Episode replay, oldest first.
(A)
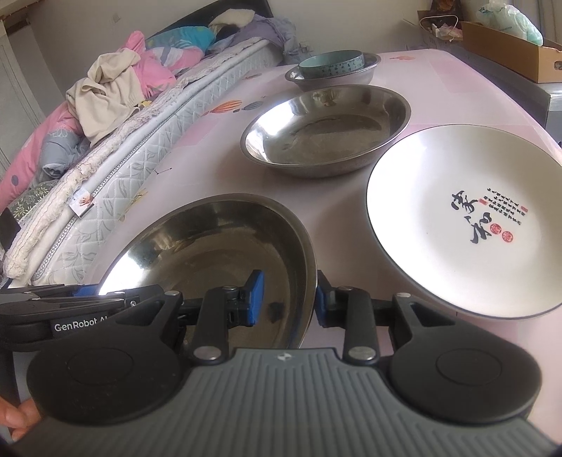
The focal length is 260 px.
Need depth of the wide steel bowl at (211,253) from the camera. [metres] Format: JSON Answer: {"estimate_m": 0.203}
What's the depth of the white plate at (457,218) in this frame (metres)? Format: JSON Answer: {"estimate_m": 0.162}
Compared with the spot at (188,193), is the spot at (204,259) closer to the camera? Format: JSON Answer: {"estimate": true}
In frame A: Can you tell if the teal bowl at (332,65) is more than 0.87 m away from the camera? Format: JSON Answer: {"estimate": false}
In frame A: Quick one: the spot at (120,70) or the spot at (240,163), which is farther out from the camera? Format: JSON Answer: {"estimate": "spot at (120,70)"}
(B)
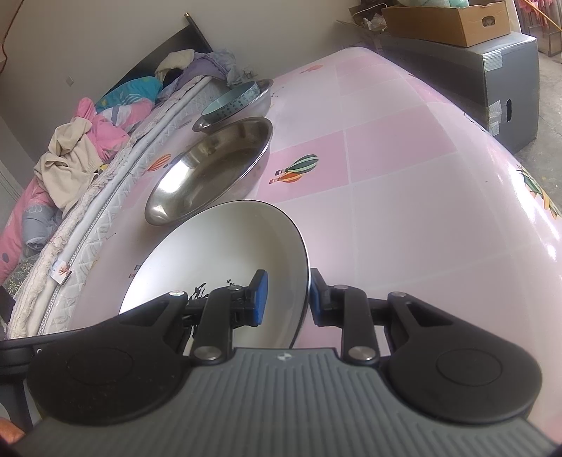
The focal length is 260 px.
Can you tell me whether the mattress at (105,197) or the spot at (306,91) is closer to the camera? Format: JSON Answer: {"estimate": "spot at (306,91)"}
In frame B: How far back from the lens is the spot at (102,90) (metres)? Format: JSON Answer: {"estimate_m": 1.848}
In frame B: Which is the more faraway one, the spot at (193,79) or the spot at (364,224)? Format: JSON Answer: {"estimate": "spot at (193,79)"}
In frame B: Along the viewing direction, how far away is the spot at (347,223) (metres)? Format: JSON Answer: {"estimate_m": 0.196}
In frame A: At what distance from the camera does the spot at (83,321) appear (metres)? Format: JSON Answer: {"estimate_m": 0.107}
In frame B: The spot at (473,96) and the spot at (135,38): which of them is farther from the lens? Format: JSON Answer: {"estimate": "spot at (135,38)"}
